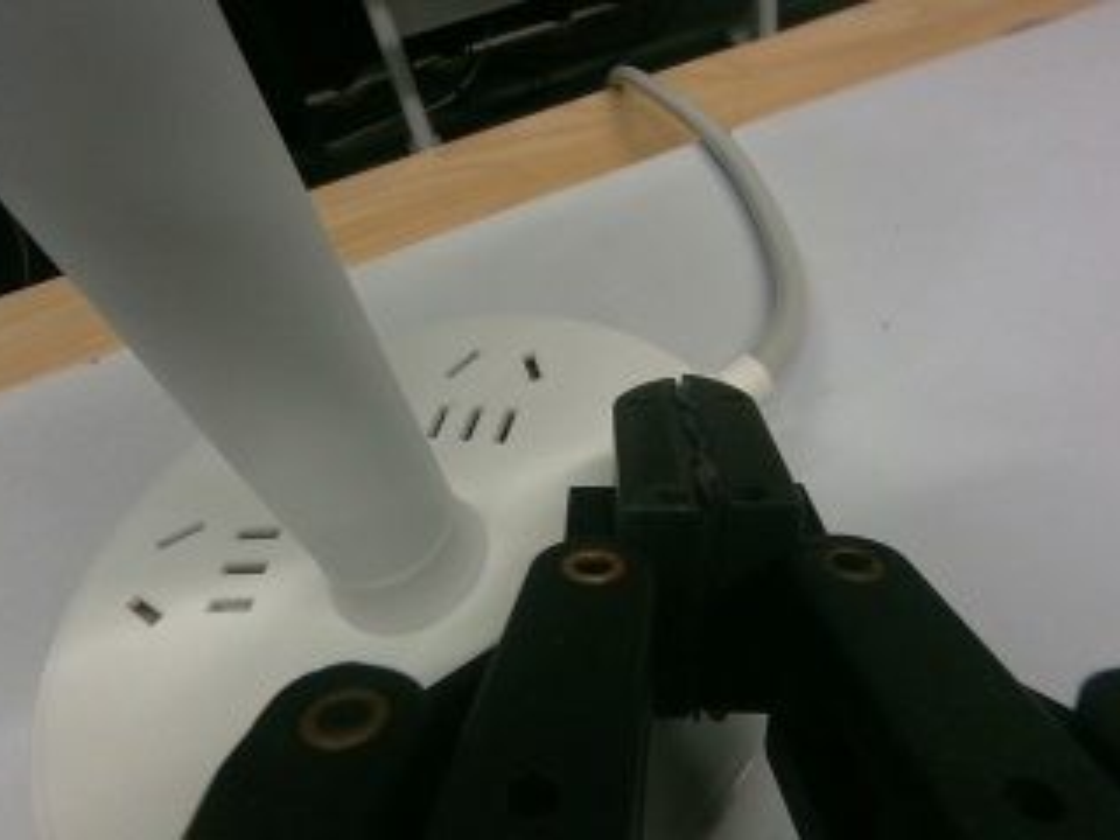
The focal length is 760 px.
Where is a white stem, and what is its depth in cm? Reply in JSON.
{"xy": [194, 264], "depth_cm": 6.5}
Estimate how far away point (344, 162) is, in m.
1.624
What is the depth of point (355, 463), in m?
0.088
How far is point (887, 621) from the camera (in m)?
0.061
